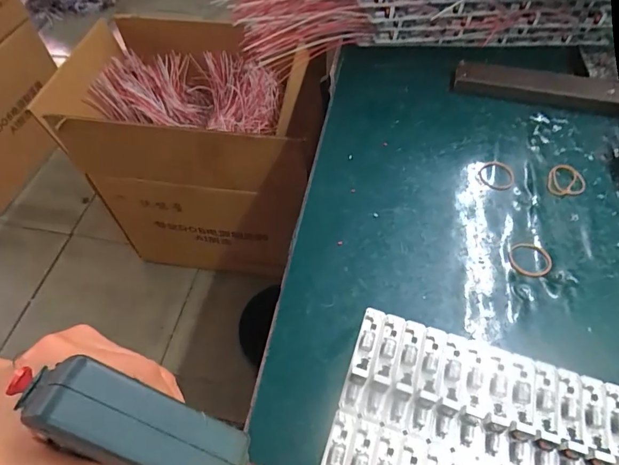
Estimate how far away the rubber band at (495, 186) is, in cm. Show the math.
Edges: (477, 175), (513, 175)
Actual span ≈ 3.3 cm
Apparent span = 513 − 477 = 36 px
Focal length ≈ 420 px
Depth = focal length × actual span / apparent span = 420 × 3.3 / 36 = 38.5 cm
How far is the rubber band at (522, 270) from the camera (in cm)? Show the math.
Edges: (508, 260), (552, 260)
Actual span ≈ 3.5 cm
Apparent span = 552 − 508 = 44 px
Depth = focal length × actual span / apparent span = 420 × 3.5 / 44 = 33.4 cm
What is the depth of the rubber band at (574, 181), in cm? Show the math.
Edges: (546, 184), (585, 184)
Actual span ≈ 3.5 cm
Apparent span = 585 − 546 = 39 px
Depth = focal length × actual span / apparent span = 420 × 3.5 / 39 = 37.7 cm
